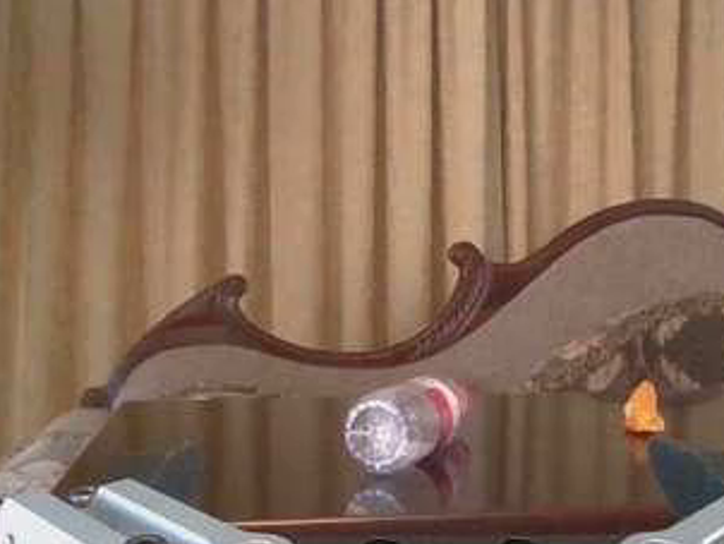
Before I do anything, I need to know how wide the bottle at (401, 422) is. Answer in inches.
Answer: Around 2.4 inches
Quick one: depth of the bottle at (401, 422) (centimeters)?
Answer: Around 72.3 centimeters
